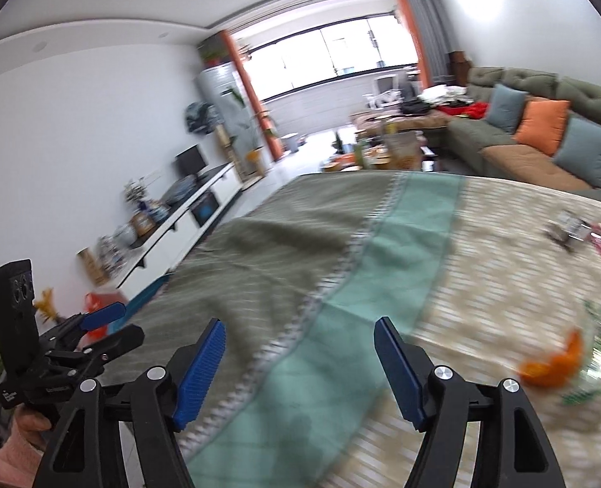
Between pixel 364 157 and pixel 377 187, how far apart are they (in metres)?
0.86

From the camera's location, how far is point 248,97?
3.15 meters

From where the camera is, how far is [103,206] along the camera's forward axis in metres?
1.54

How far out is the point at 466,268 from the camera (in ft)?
0.63

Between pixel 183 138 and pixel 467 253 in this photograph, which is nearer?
pixel 467 253

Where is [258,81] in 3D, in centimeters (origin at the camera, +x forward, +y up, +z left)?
(421.9, 316.6, 79.3)

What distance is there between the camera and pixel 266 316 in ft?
0.73

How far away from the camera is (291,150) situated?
3863 millimetres

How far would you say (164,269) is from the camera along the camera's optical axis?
1.71m

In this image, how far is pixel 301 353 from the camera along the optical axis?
0.18 m

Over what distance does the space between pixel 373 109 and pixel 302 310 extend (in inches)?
160.89

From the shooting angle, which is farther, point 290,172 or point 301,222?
point 290,172

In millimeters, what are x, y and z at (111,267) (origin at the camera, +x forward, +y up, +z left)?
(1429, -146, 1318)

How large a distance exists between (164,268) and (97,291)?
56.1 centimetres

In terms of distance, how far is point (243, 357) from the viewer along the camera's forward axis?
0.626ft

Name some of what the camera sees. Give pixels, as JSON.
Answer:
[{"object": "orange peel", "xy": [553, 364]}]

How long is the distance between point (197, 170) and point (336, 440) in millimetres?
2903

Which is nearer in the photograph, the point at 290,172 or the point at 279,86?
the point at 290,172
